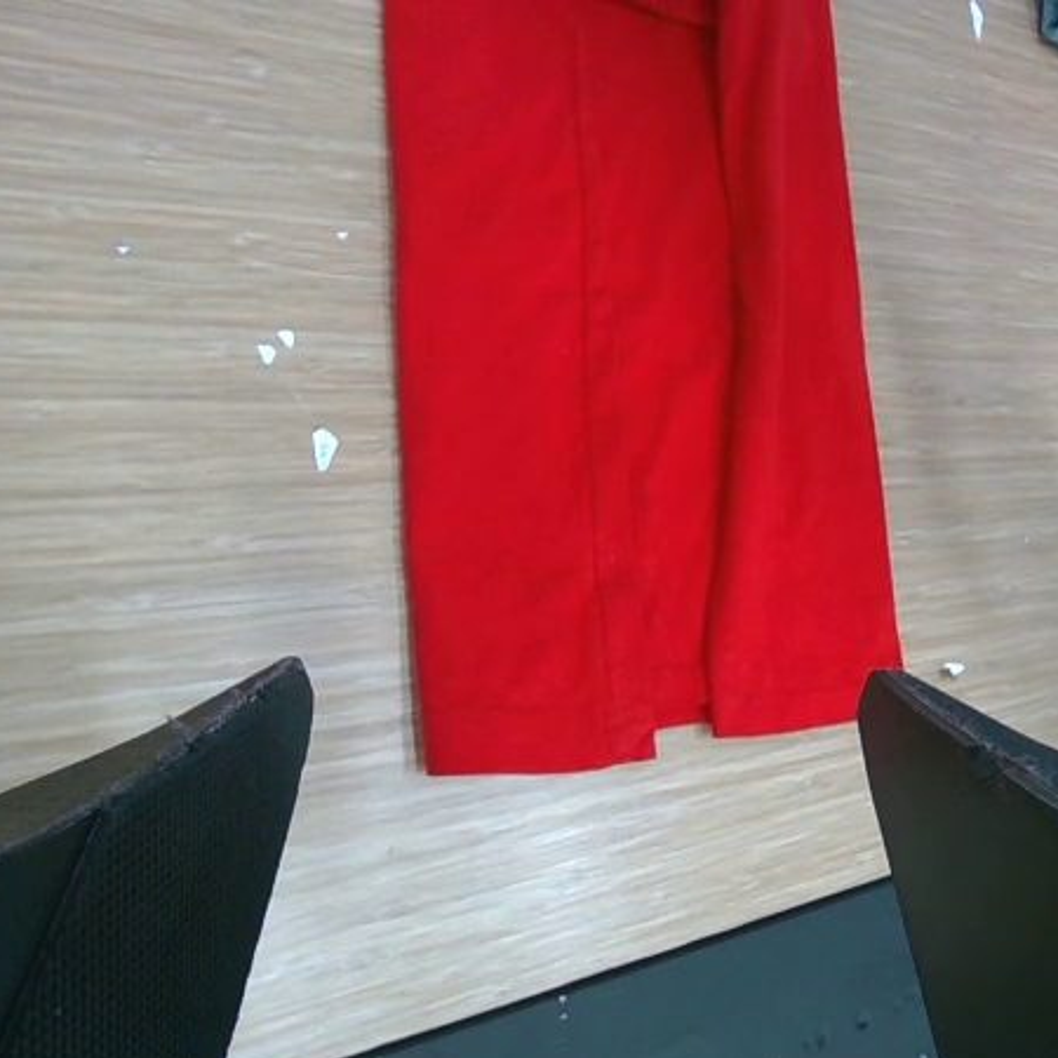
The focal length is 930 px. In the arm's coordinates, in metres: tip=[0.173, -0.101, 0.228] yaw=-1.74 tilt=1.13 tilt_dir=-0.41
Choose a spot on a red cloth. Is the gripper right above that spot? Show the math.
Red cloth: pixel (645, 534)
Where the gripper would land: (320, 722)
Error right in the picture ≈ 0.136 m
Error up in the picture ≈ 0.085 m
Picture right, in the arm's axes = (cos(yaw), sin(yaw)) = (cos(-1.74), sin(-1.74)) = (-0.168, -0.986)
Picture up, in the arm's axes = (-sin(yaw), cos(yaw)) = (0.986, -0.168)
Move = error right × picture right + error up × picture up = 0.136 × (-0.168, -0.986) + 0.085 × (0.986, -0.168) = (0.061, -0.148) m
Target = tip + move = (0.173, -0.101) + (0.061, -0.148) = (0.234, -0.249) m
Distance to move = √(0.061² + (-0.148)²) = 0.160 m
Lined up (within 0.02 m)? 0.160 ≥ 0.02, so no
